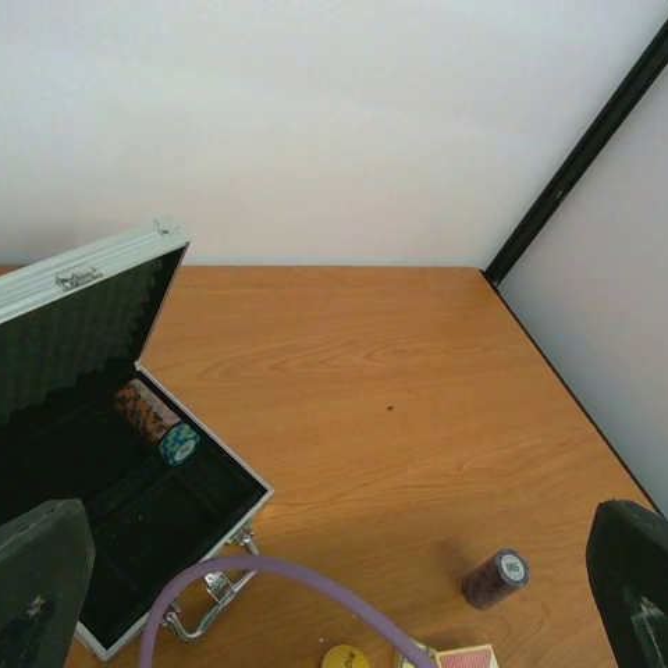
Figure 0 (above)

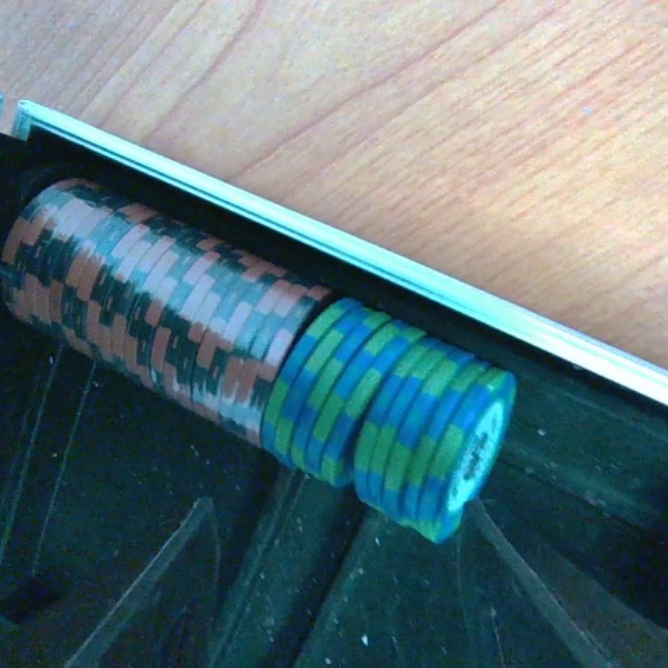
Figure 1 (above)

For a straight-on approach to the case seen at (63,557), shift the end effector 8.8 centimetres to the left and 6.5 centimetres down.
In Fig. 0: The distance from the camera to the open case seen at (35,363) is 45.0 centimetres.
